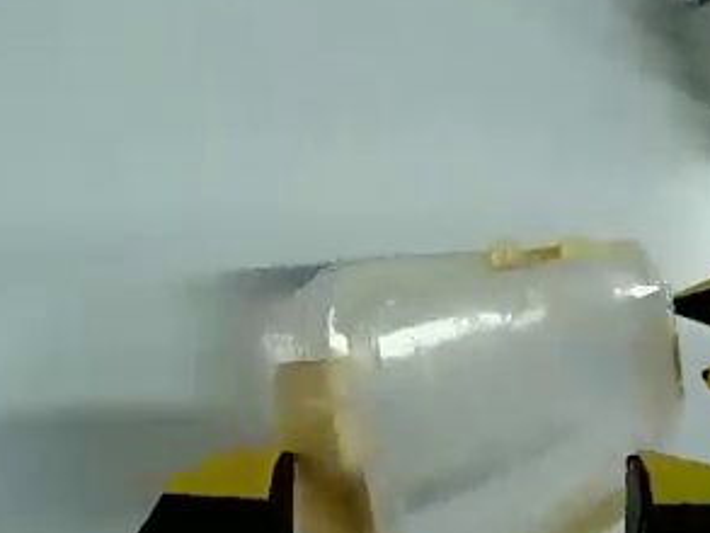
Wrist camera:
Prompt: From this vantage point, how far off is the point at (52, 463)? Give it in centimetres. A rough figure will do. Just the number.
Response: 14

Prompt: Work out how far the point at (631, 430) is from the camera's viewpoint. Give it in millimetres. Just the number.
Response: 183

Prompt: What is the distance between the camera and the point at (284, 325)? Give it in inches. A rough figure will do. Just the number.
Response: 8

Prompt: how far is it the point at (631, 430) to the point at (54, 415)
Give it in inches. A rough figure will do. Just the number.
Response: 9

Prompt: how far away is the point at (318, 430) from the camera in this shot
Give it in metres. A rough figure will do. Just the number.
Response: 0.13

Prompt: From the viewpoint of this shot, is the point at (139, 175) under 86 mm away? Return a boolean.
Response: false

